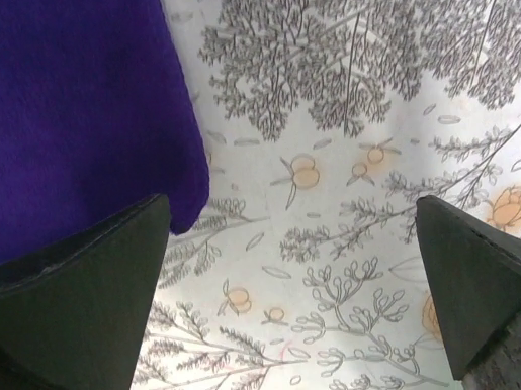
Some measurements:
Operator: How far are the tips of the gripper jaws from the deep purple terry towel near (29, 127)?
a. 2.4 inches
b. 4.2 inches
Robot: b
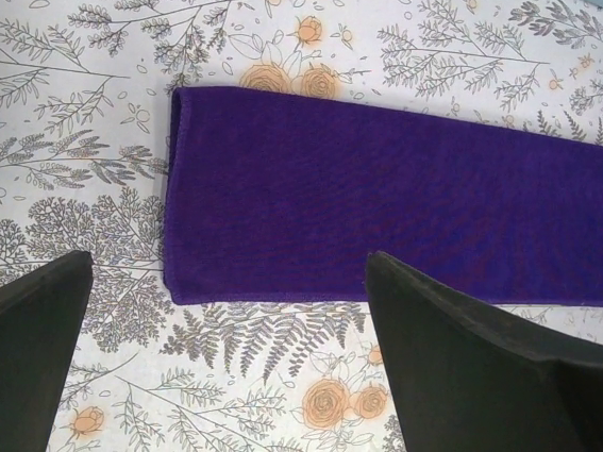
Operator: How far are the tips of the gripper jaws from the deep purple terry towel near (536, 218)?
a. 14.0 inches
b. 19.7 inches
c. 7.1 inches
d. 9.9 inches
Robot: a
